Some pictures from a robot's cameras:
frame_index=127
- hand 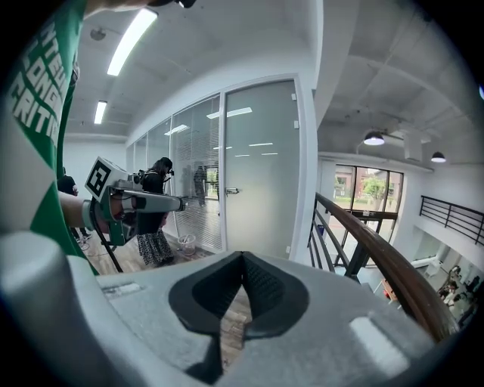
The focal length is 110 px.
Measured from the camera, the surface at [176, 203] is 0.19 m away.
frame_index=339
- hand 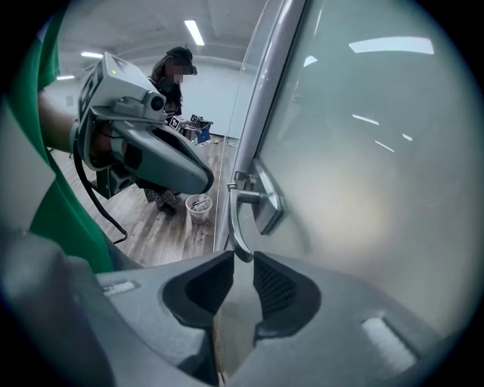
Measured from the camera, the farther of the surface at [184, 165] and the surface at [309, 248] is the surface at [309, 248].
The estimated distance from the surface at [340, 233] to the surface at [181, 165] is 0.14 m.
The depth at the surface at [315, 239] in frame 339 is 0.10 m.
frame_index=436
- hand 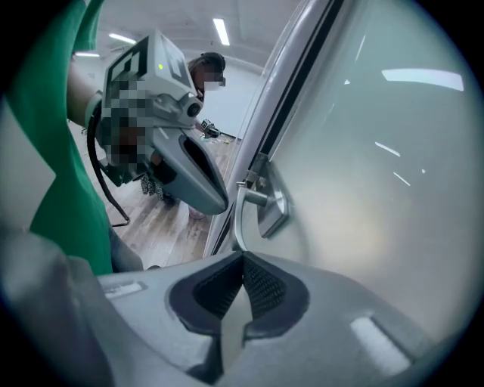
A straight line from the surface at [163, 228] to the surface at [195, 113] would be 1.28 m long.
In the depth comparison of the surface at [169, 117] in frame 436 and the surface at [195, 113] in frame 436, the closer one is the surface at [169, 117] in frame 436.
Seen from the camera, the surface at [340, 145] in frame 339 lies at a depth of 0.09 m.
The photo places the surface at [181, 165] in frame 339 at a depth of 0.08 m.
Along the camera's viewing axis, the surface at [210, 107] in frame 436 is 3.12 m out.
